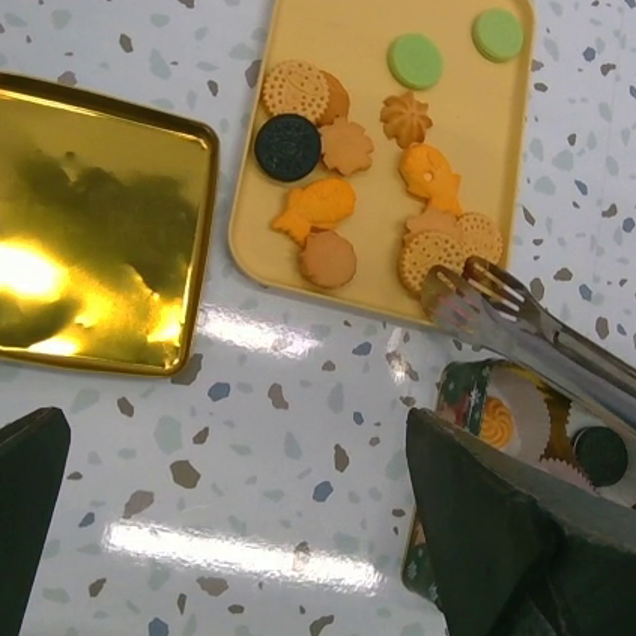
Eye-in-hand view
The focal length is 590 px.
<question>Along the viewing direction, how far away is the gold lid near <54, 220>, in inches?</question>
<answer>The estimated depth of the gold lid near <54, 220> from the camera is 14.6 inches.</answer>
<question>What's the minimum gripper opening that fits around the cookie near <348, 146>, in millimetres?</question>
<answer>For the cookie near <348, 146>, the width is 39 millimetres.</answer>
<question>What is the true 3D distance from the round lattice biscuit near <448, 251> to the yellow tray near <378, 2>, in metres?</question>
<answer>distance from the round lattice biscuit near <448, 251> to the yellow tray near <378, 2> is roughly 0.208 metres</answer>
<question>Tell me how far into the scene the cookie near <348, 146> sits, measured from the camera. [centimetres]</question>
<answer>Relative to the camera, the cookie near <348, 146> sits at a depth of 42.0 centimetres.</answer>
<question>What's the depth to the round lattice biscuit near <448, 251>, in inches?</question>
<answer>From where the picture was taken, the round lattice biscuit near <448, 251> is about 17.1 inches away.</answer>
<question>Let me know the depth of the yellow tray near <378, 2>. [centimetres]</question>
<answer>The yellow tray near <378, 2> lies at roughly 46.0 centimetres from the camera.</answer>
